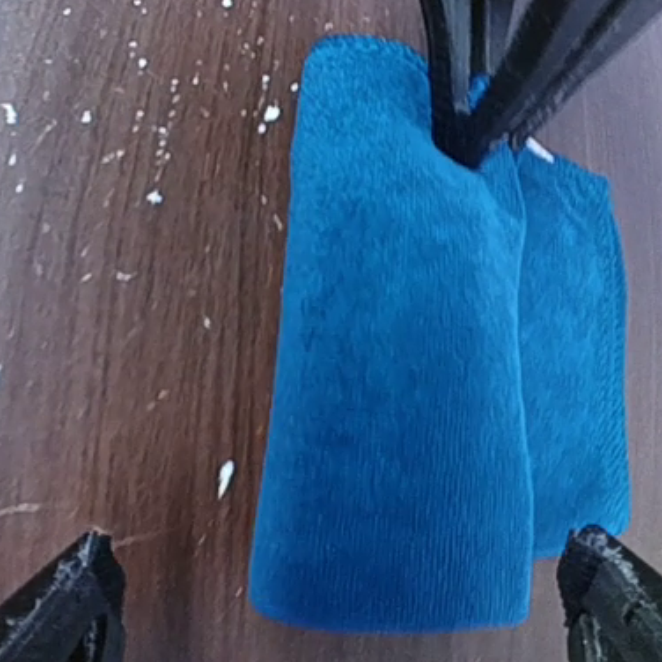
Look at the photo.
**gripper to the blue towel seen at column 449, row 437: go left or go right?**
Right

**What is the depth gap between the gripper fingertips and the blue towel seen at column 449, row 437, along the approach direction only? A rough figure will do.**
3 cm

